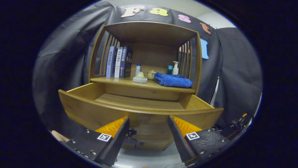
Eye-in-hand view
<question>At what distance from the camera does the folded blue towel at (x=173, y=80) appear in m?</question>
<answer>approx. 0.348 metres</answer>
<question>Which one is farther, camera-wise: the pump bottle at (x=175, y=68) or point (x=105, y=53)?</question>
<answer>the pump bottle at (x=175, y=68)</answer>
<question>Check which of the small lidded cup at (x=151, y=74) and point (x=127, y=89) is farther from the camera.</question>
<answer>the small lidded cup at (x=151, y=74)</answer>
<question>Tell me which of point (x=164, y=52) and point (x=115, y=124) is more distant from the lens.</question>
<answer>point (x=164, y=52)</answer>
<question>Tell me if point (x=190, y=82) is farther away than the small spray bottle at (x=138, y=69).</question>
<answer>no</answer>
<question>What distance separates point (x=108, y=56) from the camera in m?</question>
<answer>approx. 0.456 metres</answer>
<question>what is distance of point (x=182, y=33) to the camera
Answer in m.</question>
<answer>approx. 0.373 metres</answer>
